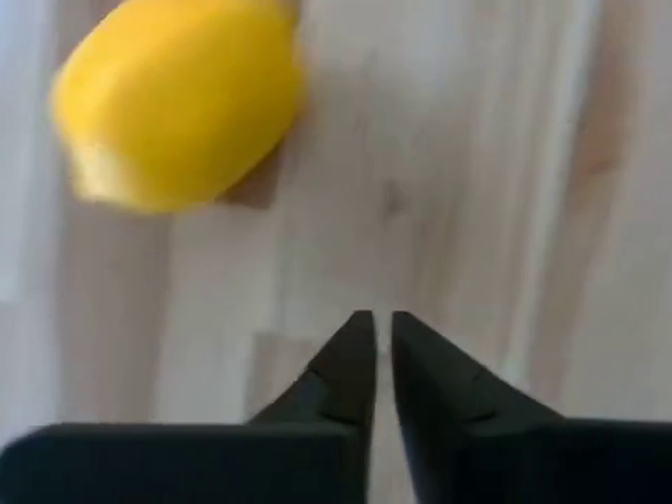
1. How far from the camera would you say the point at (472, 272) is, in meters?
Close to 0.140 m.
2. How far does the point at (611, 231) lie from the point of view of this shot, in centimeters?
I'd estimate 13.4 cm.
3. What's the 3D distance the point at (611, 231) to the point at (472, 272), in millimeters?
Close to 43 mm.
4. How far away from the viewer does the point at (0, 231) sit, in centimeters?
The camera is 16.0 cm from the point at (0, 231).
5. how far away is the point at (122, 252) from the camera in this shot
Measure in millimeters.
Somewhere near 154 mm.
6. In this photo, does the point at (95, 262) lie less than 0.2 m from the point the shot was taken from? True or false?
true
